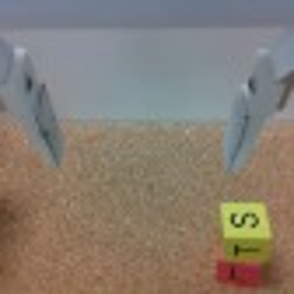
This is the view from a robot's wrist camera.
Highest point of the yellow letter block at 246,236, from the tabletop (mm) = 71
